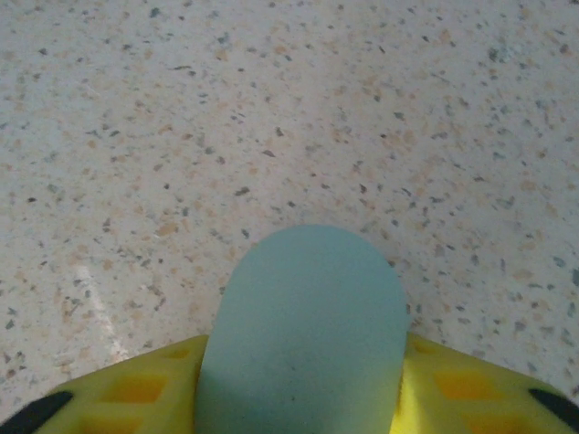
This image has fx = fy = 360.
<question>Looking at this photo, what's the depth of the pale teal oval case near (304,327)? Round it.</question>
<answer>Approximately 7 cm.</answer>
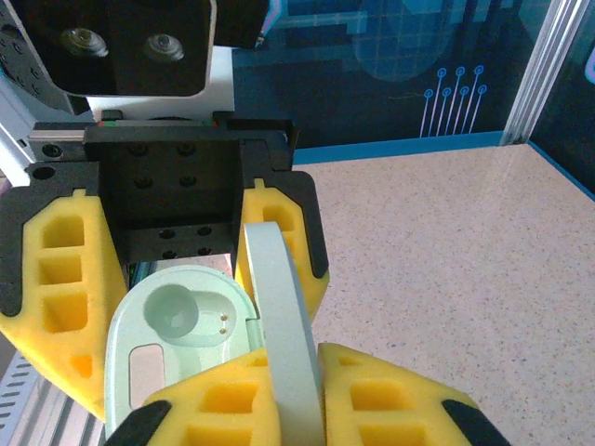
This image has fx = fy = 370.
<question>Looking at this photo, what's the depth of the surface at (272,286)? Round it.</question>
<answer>Approximately 7 cm.</answer>
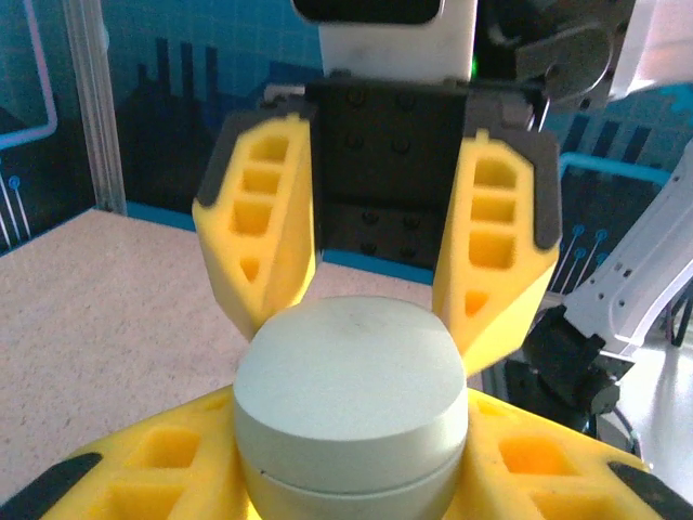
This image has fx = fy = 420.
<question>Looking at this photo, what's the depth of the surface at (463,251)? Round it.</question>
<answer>Approximately 10 cm.</answer>
